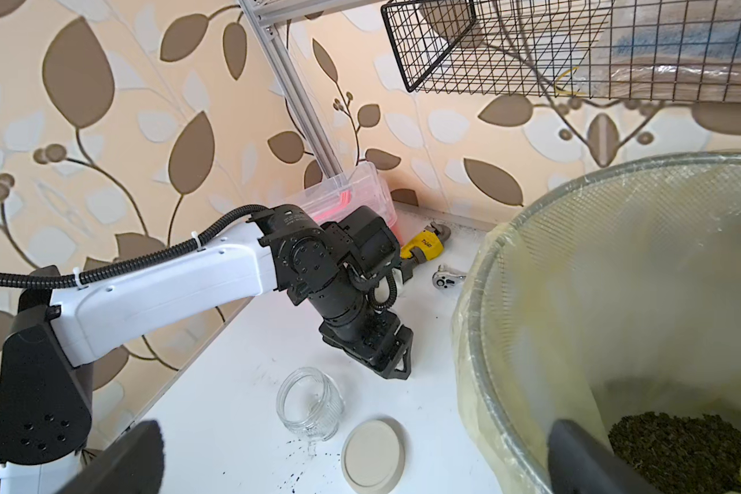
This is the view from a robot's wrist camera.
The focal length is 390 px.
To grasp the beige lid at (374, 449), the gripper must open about 3 inches.
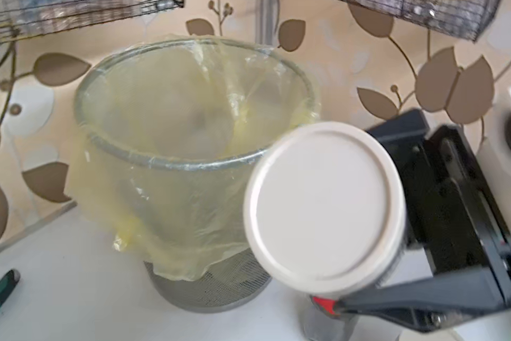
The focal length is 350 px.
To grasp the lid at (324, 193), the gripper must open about 3 inches.
